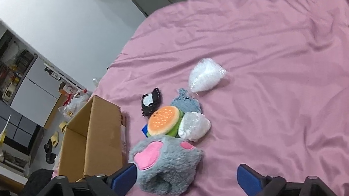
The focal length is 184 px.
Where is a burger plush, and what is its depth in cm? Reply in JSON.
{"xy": [165, 120], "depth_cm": 27.2}
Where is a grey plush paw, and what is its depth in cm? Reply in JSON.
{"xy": [167, 166], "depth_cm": 21.1}
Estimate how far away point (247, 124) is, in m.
0.251
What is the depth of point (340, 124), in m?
0.177
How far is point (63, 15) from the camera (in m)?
1.018
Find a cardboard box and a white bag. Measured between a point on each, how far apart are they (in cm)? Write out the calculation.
Cardboard box: at (95, 136), depth ≈ 30.5 cm
White bag: at (206, 77), depth ≈ 29.2 cm
Gap across the image ≈ 22.1 cm
Depth gap = 30.5 - 29.2 = 1.3 cm
Total distance = sqrt(gap across the image^2 + depth gap^2) = sqrt(22.1^2 + 1.3^2) = 22.1 cm
